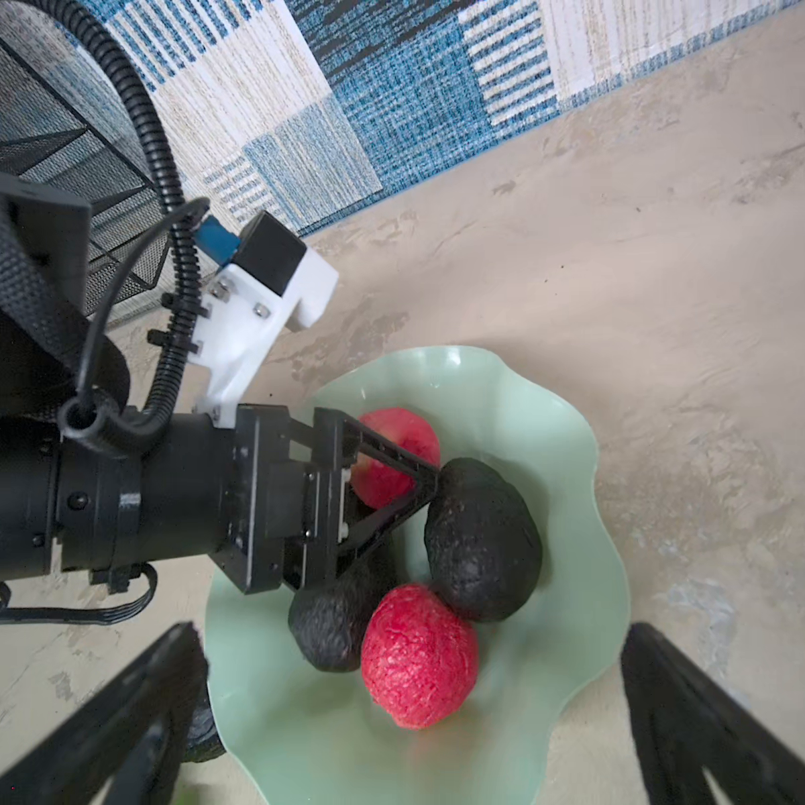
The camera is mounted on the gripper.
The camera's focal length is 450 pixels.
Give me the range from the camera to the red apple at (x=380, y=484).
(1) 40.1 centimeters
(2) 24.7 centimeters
(2)
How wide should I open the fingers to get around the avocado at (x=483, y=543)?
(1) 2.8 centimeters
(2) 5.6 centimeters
(2)
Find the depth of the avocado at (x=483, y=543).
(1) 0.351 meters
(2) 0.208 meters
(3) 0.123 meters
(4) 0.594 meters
(2)
